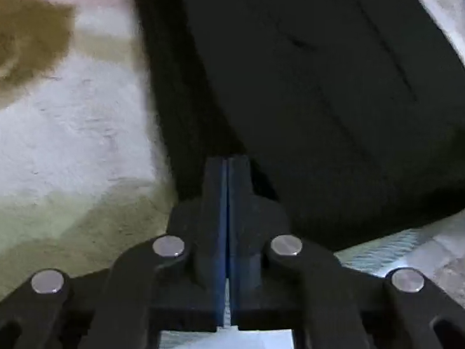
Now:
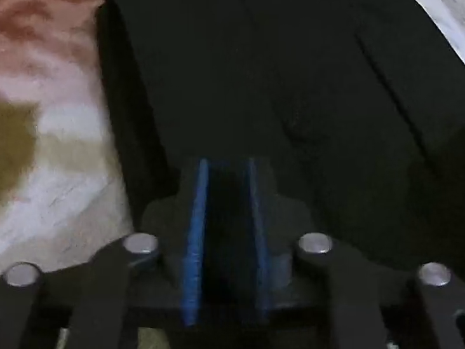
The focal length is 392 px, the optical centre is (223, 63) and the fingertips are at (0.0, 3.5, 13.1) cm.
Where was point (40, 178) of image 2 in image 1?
[73, 63]
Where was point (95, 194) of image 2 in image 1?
[122, 79]
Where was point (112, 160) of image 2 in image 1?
[139, 55]
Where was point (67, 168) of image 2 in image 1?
[98, 58]
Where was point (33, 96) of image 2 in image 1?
out of view
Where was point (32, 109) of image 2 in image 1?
[70, 9]
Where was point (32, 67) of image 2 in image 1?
out of view
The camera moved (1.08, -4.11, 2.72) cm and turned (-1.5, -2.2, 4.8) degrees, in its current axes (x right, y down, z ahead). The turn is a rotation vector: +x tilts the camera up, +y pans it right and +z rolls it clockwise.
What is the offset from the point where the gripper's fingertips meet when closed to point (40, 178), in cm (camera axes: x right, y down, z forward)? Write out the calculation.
In image 1: (73, 63)
Lens distortion: too large to triangulate
Depth by eye ~ 12.8 cm
Right of the camera ~ -6.7 cm
Down from the camera ~ 4.2 cm
Offset = (right, down, depth) - fingertips = (-6.7, 4.2, 12.8) - (0.0, 3.5, 13.1) = (-6.7, 0.7, -0.3) cm
Between the fingers? no
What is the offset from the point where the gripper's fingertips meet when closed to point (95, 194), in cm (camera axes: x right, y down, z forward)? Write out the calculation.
In image 1: (122, 79)
Lens distortion: too large to triangulate
Depth by eye ~ 12.9 cm
Right of the camera ~ -4.6 cm
Down from the camera ~ 4.7 cm
Offset = (right, down, depth) - fingertips = (-4.6, 4.7, 12.9) - (0.0, 3.5, 13.1) = (-4.6, 1.2, -0.2) cm
Between the fingers? maybe
